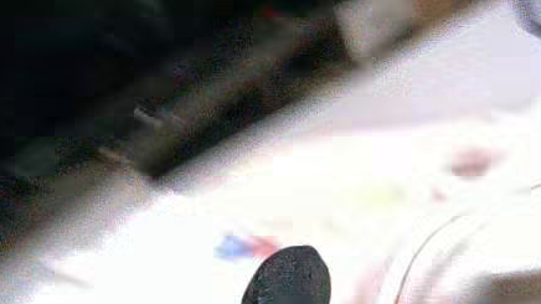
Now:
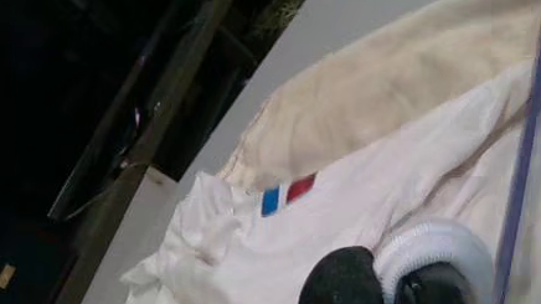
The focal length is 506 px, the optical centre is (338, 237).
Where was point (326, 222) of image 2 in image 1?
hidden
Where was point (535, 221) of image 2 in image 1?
out of view
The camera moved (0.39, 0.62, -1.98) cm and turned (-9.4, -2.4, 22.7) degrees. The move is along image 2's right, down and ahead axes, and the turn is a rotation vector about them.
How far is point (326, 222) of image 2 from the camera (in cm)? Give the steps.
Same point in image 1: hidden, so can't triangulate
Depth by eye ≈ 30.7 cm
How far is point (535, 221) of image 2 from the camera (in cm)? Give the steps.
Same point in image 1: out of view, so can't triangulate
Depth by eye ≈ 19.9 cm
